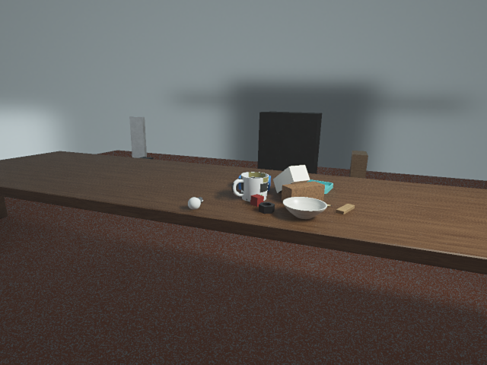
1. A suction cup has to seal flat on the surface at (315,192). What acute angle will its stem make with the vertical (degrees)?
Roughly 90 deg.
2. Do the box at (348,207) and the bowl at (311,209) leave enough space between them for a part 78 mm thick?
No.
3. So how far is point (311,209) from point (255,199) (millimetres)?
Roughly 132 mm.
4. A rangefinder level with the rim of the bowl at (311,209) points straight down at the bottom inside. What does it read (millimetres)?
Roughly 26 mm.
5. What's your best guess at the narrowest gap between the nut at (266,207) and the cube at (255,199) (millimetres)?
Roughly 17 mm.
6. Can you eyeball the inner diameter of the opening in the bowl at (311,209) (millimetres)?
Roughly 90 mm.
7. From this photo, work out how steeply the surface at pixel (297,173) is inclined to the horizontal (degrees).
Roughly 55 deg.
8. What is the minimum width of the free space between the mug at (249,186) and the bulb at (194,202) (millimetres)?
Roughly 77 mm.
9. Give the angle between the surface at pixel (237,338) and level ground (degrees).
Roughly 0 deg.
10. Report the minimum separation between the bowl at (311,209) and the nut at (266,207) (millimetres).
Roughly 24 mm.
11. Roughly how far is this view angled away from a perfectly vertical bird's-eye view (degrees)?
Roughly 75 deg.
